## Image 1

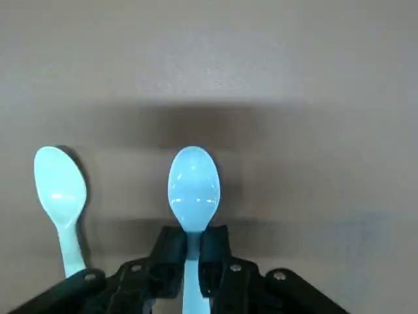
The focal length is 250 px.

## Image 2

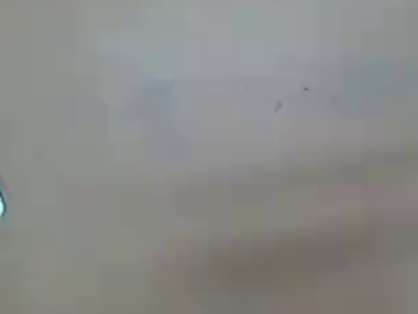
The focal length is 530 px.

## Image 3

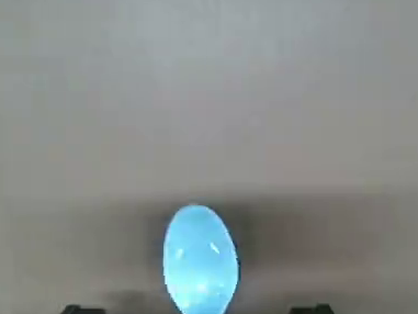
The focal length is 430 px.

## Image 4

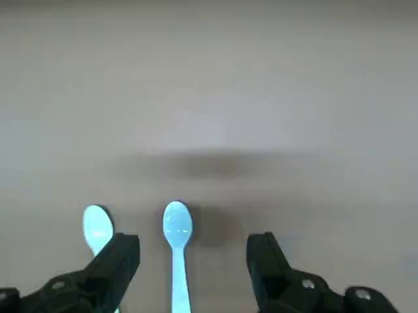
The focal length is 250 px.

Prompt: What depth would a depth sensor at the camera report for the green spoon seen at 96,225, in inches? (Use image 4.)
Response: 11.2

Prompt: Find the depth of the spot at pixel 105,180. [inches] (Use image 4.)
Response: 11.3

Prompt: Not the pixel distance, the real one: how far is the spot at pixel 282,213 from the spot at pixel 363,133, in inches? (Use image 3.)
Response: 2.0

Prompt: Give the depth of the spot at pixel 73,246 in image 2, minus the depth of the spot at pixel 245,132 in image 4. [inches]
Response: 12.1

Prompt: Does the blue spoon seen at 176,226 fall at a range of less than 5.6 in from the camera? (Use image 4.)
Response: Nope.

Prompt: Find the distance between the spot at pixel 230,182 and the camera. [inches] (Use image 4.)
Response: 11.2

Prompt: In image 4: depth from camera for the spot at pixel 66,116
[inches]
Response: 11.2

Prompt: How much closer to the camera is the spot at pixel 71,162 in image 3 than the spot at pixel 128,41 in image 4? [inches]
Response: 3.3

